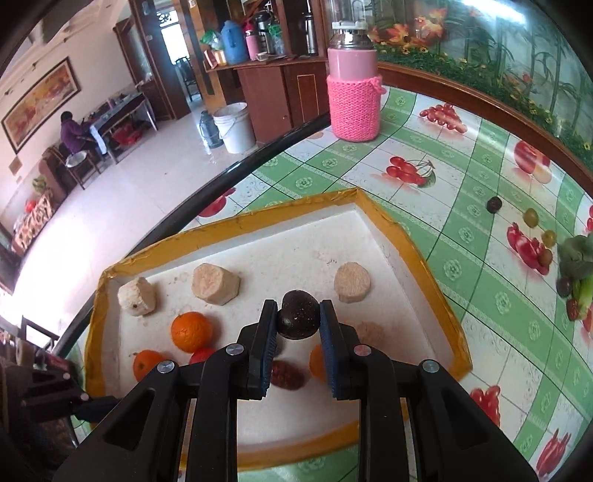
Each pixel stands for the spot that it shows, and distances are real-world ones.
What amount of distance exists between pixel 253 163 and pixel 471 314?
311 mm

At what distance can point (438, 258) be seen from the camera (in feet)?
0.606

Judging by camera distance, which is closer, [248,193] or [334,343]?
[334,343]

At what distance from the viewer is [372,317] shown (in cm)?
16.5

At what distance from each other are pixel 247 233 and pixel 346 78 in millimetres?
234

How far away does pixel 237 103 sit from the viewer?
1580 mm

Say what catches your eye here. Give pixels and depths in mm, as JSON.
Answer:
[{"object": "pink bottle", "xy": [353, 99], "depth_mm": 248}, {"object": "dark round fruit", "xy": [299, 314], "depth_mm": 110}]

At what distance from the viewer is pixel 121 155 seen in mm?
2530

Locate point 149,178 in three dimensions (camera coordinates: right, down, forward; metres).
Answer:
(-1.444, -0.687, 1.855)

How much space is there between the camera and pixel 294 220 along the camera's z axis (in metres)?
0.216

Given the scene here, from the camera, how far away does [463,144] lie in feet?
0.914

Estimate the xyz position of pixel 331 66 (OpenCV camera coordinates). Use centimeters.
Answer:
(4.9, -24.3, 23.4)

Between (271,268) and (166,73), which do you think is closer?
(271,268)

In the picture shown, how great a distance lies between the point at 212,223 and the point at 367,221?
143 mm

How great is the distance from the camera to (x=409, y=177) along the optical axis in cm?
25.2

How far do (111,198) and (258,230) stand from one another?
2.607 meters

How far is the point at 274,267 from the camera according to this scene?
0.204 metres

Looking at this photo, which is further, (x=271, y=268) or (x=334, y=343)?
(x=271, y=268)
